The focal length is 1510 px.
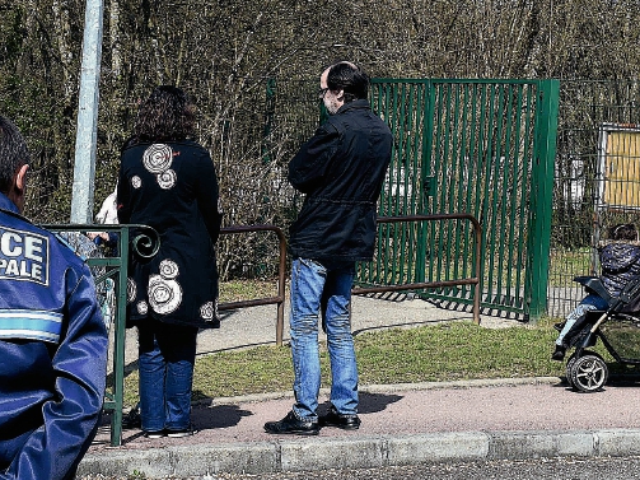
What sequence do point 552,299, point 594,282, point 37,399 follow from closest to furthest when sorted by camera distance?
point 37,399
point 594,282
point 552,299

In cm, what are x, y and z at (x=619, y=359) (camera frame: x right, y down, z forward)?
(204, 82, 1037)

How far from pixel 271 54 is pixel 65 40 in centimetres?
255

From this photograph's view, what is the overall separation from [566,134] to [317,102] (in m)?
2.88

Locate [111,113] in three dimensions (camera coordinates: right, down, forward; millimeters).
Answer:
(-2125, -1282, 15323)

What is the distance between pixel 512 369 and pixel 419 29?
940cm

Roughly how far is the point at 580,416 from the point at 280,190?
7.37m

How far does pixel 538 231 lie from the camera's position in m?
13.8

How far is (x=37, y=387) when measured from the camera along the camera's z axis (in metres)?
3.48

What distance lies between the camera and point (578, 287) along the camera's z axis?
14539 millimetres

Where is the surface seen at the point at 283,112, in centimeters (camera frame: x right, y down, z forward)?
(-40, -138, 1641)

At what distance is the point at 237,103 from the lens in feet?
53.2

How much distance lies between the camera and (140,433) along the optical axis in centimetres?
851

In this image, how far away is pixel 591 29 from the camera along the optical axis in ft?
74.1

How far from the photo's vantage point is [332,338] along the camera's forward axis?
28.0 feet

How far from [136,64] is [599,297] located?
6.94 meters

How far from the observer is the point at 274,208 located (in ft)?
53.5

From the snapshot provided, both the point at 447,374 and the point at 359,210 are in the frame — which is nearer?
the point at 359,210

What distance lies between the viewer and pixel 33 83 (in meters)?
14.7

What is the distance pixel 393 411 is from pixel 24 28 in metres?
7.08

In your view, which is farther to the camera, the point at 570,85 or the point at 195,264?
the point at 570,85

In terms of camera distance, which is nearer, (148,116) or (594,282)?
(148,116)

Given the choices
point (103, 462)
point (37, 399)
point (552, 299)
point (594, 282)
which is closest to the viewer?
point (37, 399)
